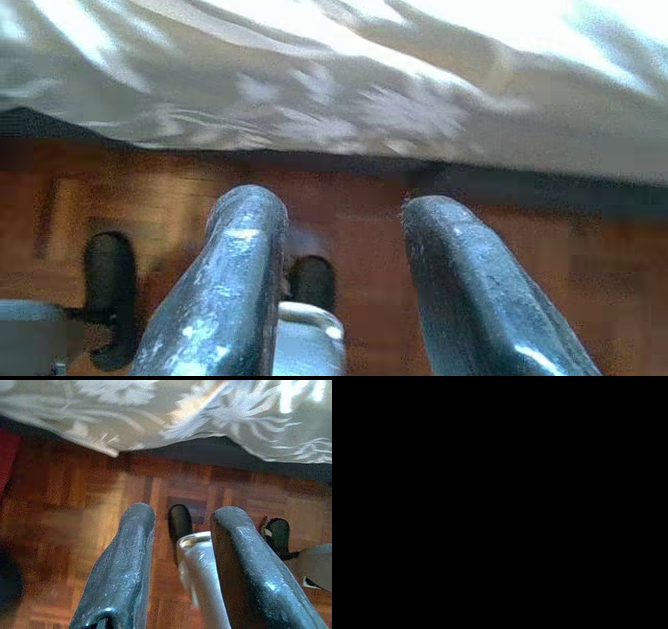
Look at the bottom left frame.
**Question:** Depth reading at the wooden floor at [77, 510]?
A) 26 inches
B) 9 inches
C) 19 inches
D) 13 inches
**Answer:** A

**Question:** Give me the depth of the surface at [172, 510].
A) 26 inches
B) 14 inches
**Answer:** A

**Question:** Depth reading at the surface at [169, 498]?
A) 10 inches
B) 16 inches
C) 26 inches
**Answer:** C

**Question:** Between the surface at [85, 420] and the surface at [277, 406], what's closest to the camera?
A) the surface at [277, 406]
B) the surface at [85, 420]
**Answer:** A

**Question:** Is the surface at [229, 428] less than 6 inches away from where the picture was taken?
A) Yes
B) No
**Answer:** B

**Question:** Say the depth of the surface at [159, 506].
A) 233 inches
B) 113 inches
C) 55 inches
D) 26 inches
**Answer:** D

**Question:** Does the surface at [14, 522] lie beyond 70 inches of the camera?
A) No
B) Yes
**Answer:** A

